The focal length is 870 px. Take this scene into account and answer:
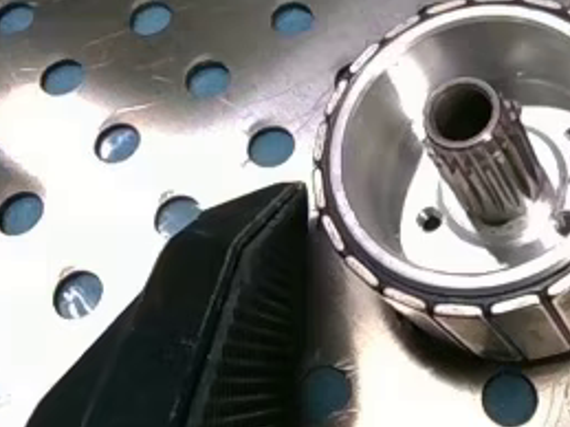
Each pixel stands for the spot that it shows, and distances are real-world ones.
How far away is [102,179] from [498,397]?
0.197 feet

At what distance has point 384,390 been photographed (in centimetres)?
10.2

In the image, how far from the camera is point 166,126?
4.90 inches

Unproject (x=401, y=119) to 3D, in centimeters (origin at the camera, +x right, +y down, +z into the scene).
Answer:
(1.3, -1.1, 9.7)

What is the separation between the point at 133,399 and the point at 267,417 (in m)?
0.02

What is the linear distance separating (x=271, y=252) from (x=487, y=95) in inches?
1.10

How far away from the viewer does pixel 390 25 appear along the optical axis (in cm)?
12.4

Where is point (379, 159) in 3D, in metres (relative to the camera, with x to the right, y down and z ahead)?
(0.011, -0.006, 0.095)

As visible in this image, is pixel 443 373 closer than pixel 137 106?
Yes

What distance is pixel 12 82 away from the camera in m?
0.13

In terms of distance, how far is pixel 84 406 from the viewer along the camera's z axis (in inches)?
2.75

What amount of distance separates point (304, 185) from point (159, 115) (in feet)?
0.10

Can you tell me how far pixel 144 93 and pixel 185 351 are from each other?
0.06 metres

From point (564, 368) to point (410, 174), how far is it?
0.03m

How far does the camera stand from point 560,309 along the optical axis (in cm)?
8.5

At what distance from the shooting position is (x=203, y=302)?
7.8 centimetres

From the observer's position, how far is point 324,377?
10.5 cm

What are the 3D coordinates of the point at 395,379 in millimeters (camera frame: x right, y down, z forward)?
(13, 19, 102)

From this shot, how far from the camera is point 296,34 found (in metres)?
0.13
